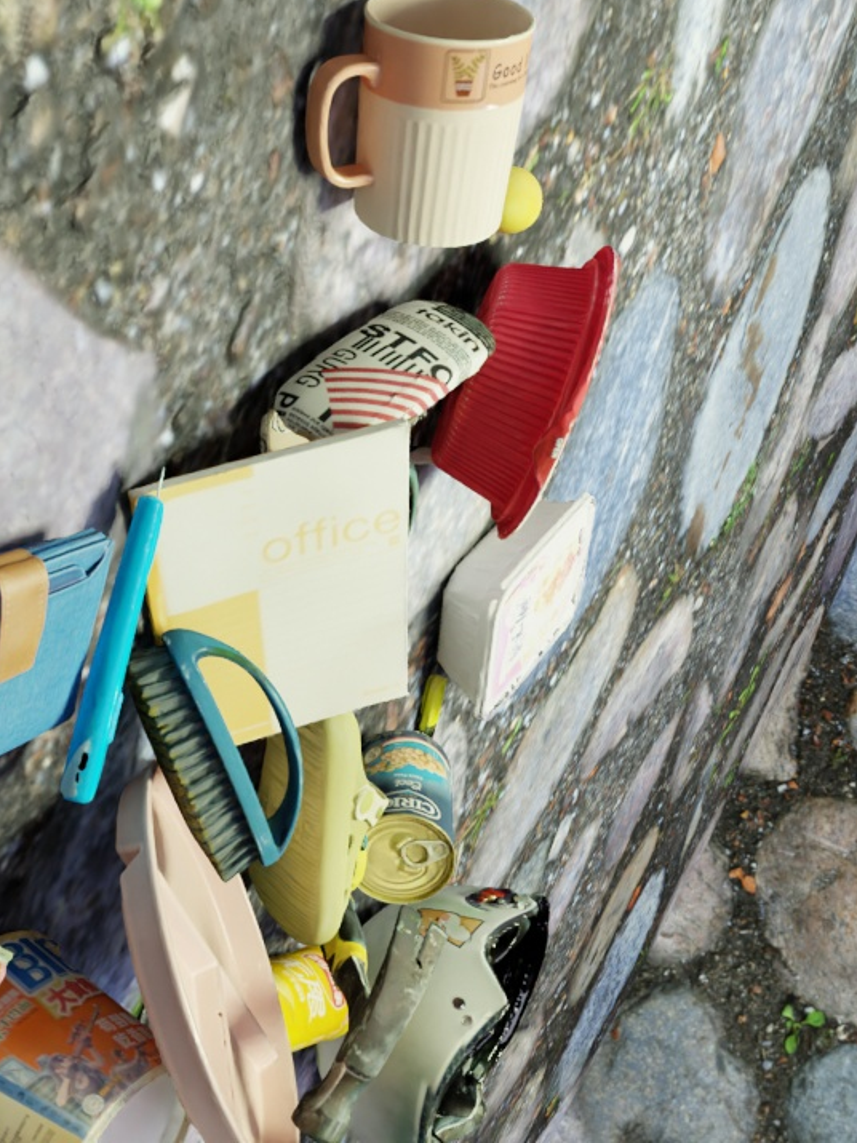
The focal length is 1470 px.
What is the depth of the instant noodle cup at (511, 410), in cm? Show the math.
Opposite edges: (609, 246), (500, 538)
Actual size across the line of sight ≈ 19.5 cm
Size in the image = √((609 - 500)² + (538 - 246)²) = 312 px
Depth = focal length · actual size / size in the image = 1470 · 19.5 / 312 = 91.9 cm
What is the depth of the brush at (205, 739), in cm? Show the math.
Opposite edges: (171, 631), (277, 862)
Actual size across the line of sight ≈ 13.3 cm
Size in the image = √((277 - 171)² + (862 - 631)²) = 254 px
Depth = focal length · actual size / size in the image = 1470 · 13.3 / 254 = 77.0 cm
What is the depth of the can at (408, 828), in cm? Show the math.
Opposite edges: (411, 730), (406, 904)
Actual size across the line of sight ≈ 12.3 cm
Size in the image = √((411 - 406)² + (904 - 730)²) = 174 px
Depth = focal length · actual size / size in the image = 1470 · 12.3 / 174 = 103.9 cm
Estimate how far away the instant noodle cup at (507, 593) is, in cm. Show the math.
Opposite edges: (592, 496), (449, 680)
Actual size across the line of sight ≈ 18.5 cm
Size in the image = √((592 - 449)² + (680 - 496)²) = 233 px
Depth = focal length · actual size / size in the image = 1470 · 18.5 / 233 = 116.7 cm
